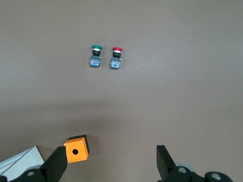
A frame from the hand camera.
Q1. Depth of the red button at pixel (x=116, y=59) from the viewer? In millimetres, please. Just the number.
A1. 581

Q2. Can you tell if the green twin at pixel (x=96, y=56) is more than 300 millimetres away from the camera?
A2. yes

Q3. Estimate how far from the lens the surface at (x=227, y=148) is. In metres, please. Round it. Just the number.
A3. 0.65

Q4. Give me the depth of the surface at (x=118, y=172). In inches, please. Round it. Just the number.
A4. 26

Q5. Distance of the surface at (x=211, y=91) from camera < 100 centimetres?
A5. yes

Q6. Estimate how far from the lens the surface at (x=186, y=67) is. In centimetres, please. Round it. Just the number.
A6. 62

